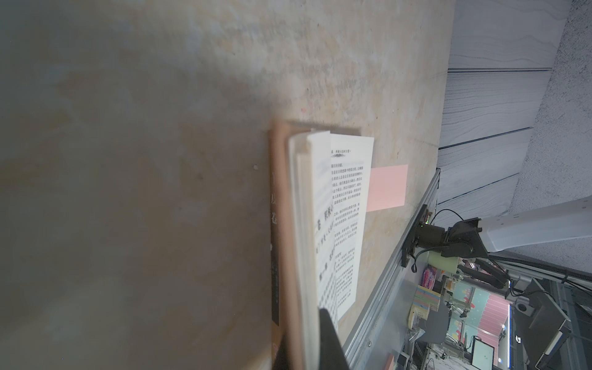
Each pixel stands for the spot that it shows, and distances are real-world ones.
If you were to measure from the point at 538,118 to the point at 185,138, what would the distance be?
35.99 inches

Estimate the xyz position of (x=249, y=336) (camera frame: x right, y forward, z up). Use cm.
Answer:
(-3.8, 16.0, -10.5)

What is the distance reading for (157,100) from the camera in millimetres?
90

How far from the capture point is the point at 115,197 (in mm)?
85

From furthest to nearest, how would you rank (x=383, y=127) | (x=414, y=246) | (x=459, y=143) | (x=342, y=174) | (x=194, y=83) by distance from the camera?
(x=459, y=143) → (x=414, y=246) → (x=383, y=127) → (x=342, y=174) → (x=194, y=83)

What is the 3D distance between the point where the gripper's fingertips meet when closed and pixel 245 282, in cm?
6.5

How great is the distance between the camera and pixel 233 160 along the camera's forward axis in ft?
0.401

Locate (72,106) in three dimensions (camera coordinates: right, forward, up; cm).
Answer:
(-7.9, 7.2, 2.7)

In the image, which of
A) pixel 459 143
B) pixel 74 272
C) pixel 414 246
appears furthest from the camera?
pixel 459 143

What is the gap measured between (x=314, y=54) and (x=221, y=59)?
8.2cm

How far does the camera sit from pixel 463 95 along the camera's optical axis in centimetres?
61.2

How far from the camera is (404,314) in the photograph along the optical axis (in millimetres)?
686

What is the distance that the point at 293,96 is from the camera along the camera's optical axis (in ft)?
0.491

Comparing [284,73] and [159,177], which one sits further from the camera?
[284,73]

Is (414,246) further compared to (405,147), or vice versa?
(414,246)

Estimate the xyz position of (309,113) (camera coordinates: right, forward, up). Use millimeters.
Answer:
(9, 166, 57)

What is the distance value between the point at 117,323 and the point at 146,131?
8.1 cm

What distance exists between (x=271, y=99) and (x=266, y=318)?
15.9 cm

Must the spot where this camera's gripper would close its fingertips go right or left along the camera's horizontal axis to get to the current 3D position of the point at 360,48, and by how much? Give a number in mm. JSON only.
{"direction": "right", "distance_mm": 61}

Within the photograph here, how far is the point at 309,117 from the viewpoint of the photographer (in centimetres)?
16.7

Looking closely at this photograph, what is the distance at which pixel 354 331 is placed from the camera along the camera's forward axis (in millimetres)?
335

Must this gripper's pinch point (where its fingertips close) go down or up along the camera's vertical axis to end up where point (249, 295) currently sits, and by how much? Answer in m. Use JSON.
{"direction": "down", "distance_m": 0.022}

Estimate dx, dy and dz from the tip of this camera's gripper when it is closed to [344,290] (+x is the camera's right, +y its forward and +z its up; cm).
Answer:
(5.5, 15.5, -6.3)

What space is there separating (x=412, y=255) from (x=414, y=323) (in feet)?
1.382

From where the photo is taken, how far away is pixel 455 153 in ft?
2.326

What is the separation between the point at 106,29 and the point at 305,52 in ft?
0.373
